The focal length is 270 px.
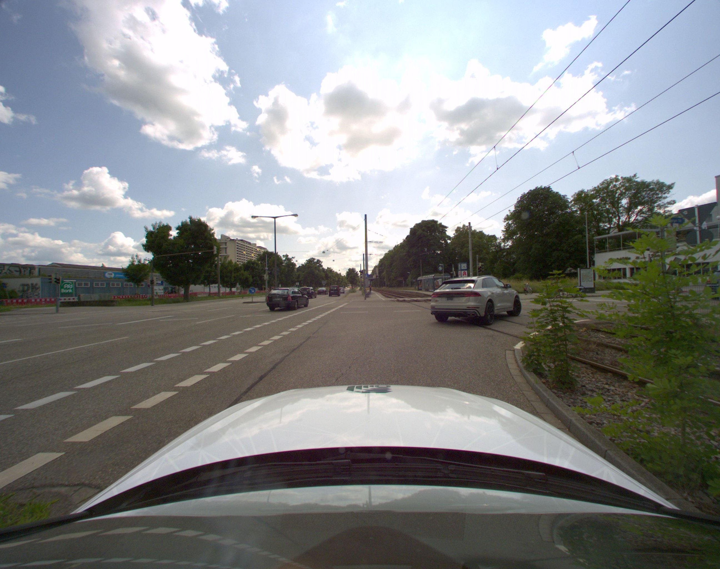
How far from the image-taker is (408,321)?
10.6m

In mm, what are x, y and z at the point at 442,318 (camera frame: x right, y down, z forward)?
(2881, 1304, 10065)

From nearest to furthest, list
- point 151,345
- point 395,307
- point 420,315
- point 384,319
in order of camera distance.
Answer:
point 151,345 < point 384,319 < point 420,315 < point 395,307

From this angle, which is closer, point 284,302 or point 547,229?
point 284,302

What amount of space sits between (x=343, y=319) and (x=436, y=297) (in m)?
4.39

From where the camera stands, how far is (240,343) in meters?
7.04

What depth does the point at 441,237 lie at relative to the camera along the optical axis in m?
76.8

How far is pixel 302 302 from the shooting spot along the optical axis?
719 inches

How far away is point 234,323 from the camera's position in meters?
10.9

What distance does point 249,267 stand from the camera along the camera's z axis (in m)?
78.8

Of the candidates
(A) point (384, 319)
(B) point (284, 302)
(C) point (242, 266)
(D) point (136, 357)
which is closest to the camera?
(D) point (136, 357)

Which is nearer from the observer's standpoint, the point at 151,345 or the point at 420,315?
the point at 151,345

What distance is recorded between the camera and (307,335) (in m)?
8.18

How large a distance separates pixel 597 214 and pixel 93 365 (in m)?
64.4

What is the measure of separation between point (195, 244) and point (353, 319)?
117ft

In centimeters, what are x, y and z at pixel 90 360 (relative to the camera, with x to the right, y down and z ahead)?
(-568, 158, 558)

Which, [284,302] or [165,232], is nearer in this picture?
[284,302]

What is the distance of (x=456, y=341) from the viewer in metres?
6.70

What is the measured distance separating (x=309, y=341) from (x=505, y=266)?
238 feet

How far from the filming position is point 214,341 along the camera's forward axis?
740cm

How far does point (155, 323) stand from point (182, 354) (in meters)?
7.40

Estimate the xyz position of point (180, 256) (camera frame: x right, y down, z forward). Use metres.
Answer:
(-24.68, -3.54, 36.11)

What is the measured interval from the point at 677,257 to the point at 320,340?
656 centimetres
